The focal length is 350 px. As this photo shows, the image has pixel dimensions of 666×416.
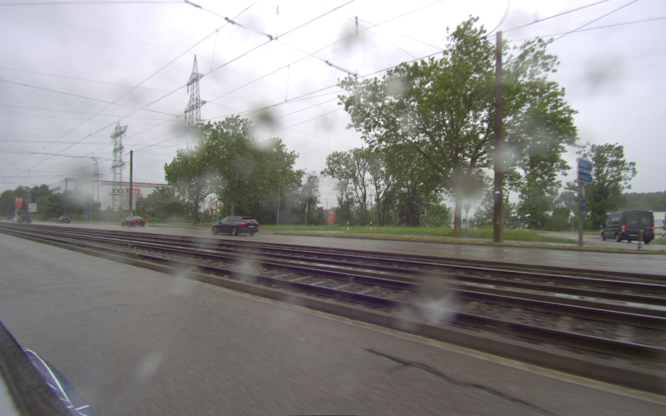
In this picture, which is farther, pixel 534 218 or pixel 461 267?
pixel 534 218

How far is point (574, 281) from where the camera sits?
25.2 ft

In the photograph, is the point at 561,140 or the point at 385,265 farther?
the point at 561,140

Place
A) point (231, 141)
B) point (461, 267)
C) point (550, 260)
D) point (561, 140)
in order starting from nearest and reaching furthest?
point (461, 267) → point (550, 260) → point (561, 140) → point (231, 141)

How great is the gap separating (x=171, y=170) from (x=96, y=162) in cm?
928

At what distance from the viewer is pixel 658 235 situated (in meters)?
24.3

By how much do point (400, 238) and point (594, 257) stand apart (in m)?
11.9

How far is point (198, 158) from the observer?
4308 cm

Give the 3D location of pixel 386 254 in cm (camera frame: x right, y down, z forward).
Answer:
(232, 181, 1363)

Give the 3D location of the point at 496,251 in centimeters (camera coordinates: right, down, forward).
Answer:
(763, 198, 1567)

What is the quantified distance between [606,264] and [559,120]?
10.8 metres

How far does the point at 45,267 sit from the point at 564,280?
45.3 ft

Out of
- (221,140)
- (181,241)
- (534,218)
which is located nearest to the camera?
(181,241)

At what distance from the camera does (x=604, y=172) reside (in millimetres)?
55073

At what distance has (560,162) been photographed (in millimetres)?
20513

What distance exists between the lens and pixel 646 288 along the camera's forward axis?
22.7 ft

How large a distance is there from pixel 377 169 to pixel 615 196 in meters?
38.5

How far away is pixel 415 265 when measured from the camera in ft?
33.3

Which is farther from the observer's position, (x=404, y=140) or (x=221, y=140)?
(x=221, y=140)

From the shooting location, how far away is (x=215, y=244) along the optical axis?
18641 mm

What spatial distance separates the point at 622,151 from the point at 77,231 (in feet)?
257

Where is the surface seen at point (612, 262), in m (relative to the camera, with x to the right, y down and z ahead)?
(9.61, 1.83, 11.67)

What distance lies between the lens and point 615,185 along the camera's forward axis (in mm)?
54932
